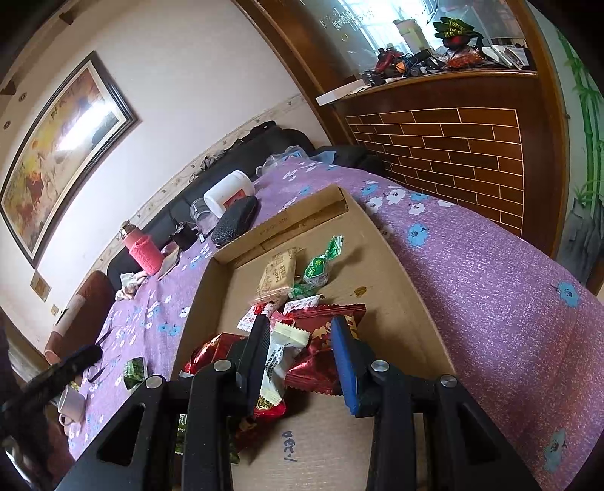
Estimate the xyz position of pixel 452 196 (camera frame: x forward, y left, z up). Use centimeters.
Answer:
(75.0, -61.6, 25.4)

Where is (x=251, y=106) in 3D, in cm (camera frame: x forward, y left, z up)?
(145.2, 35.6, 116.8)

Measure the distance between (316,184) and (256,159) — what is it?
1.234m

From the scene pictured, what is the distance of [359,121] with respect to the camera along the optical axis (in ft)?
3.266

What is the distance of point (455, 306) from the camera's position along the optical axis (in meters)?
0.127

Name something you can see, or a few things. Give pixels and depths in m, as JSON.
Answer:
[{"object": "purple floral cloth", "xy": [491, 272], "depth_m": 0.120}]

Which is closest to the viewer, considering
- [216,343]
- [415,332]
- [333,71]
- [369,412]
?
[369,412]

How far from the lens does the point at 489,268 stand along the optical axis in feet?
0.400

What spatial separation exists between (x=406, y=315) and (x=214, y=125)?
180.1 centimetres

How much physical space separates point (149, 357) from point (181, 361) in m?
0.159

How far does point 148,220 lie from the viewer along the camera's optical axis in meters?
1.559

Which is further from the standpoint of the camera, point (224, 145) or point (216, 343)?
point (224, 145)

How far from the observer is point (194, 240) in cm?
58.8

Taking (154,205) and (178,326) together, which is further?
(154,205)

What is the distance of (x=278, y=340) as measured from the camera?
0.491 feet

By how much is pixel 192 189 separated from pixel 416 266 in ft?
5.250

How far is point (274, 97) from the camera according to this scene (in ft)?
4.808

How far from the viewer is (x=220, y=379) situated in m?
0.070
